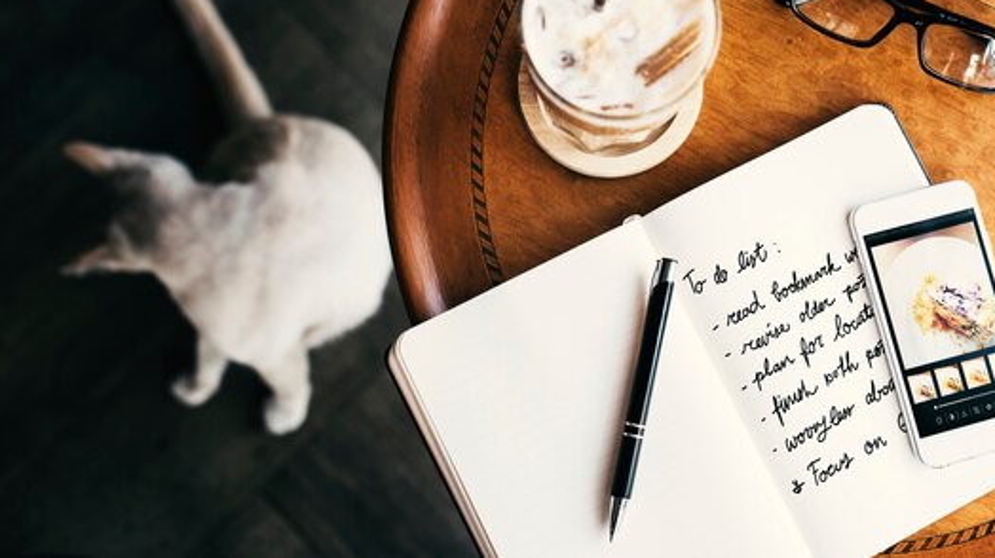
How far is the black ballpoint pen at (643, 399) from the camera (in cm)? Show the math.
Opposite edges: (668, 257), (611, 540)
True size parallel to the image plane: about 20.0 cm
Apparent size = sqrt((668 - 611)^2 + (540 - 257)^2) = 289 px
Focal length: about 970 px
Depth = focal length * true size / apparent size = 970 * 20.0 / 289 = 67.1 cm
